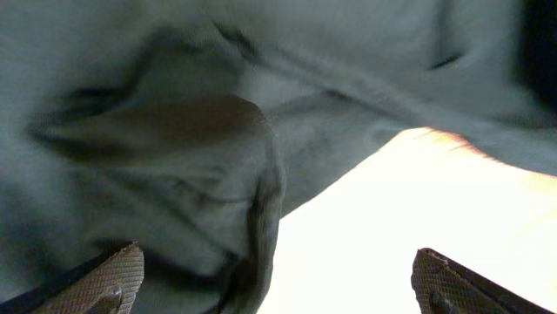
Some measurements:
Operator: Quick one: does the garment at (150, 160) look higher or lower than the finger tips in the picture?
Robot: higher
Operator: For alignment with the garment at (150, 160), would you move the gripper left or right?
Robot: left
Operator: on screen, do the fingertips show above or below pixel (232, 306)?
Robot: above
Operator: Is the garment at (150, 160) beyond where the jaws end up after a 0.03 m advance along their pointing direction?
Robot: yes
